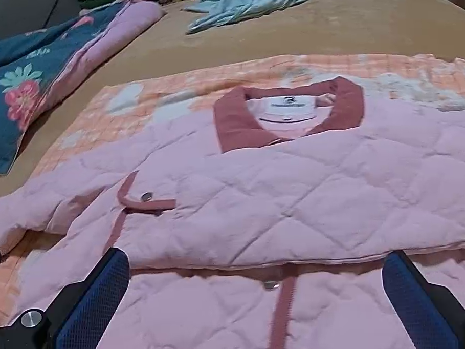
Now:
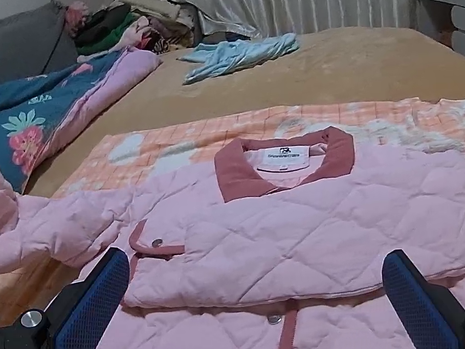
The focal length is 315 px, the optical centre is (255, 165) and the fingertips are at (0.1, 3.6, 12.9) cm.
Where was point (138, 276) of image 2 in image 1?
[125, 234]
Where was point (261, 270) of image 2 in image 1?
[256, 230]
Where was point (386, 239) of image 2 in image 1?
[397, 200]
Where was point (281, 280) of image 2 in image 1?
[278, 241]
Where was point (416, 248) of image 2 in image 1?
[428, 214]
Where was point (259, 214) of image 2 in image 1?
[257, 167]
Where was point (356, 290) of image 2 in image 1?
[362, 257]
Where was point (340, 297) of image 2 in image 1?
[344, 264]
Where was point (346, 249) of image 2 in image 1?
[351, 209]
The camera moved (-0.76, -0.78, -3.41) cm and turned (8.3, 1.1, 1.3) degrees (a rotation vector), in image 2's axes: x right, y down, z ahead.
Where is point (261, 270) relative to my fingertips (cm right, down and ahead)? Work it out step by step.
In image 1: (256, 230)
Lens distortion: small
With the camera's turn undone = (256, 230) rotated by (-8.3, -1.1, -1.3) degrees = (252, 279)
Shift in x = 252 - 261 = -9 px, too small to triangulate
Depth by eye ~ 29.7 cm
Right of the camera ~ 0.5 cm
Down from the camera ~ 10.3 cm
Offset = (right, down, depth) - fingertips = (0.5, 10.3, 29.7) - (0.1, 3.6, 12.9) = (0.4, 6.7, 16.8) cm
Between the fingers? no
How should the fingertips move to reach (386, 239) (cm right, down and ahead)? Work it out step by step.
In image 1: (397, 200)
Lens distortion: too large to triangulate
Depth by eye ~ 30.6 cm
Right of the camera ~ 13.9 cm
Down from the camera ~ 7.8 cm
Offset = (right, down, depth) - fingertips = (13.9, 7.8, 30.6) - (0.1, 3.6, 12.9) = (13.8, 4.2, 17.7) cm
Between the fingers? no
